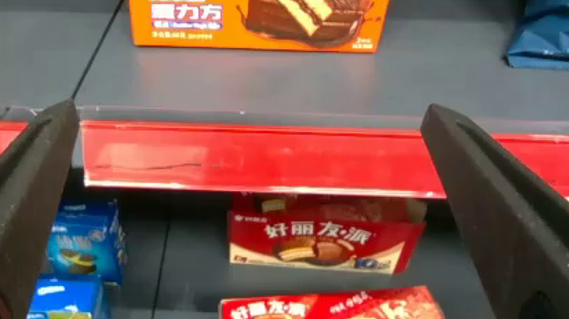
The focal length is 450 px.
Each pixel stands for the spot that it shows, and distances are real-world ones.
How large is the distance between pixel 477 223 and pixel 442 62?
0.859 feet

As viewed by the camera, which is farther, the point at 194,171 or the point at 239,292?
the point at 239,292

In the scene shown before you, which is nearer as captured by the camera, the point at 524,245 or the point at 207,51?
the point at 524,245

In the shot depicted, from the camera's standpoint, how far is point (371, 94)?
0.993 ft

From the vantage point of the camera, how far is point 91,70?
29.2 cm

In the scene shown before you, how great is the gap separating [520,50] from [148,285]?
1.769ft

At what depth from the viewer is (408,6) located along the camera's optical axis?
1.364 ft

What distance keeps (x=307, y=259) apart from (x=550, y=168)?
1.424ft

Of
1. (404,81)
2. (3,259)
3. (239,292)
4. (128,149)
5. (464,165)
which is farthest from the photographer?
(239,292)

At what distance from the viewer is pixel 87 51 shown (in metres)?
0.310

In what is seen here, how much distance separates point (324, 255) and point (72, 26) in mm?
475

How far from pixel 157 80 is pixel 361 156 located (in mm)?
139

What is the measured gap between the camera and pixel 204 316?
0.623 m

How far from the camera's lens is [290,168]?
277mm

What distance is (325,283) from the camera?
67.5 centimetres

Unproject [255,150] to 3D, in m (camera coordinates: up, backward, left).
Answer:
(0.005, -0.270, 0.018)

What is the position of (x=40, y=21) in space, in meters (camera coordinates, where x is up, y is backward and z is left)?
(0.113, -0.340, 0.199)

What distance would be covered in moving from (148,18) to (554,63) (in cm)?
28.9

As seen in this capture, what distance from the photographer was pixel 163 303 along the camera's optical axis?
0.629m

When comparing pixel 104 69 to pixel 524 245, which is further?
pixel 104 69

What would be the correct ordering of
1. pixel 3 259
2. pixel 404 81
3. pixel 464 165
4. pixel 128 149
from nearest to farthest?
pixel 3 259 → pixel 464 165 → pixel 128 149 → pixel 404 81

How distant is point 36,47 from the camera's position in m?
0.309

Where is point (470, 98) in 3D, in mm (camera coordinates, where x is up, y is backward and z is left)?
(40, -307, -118)
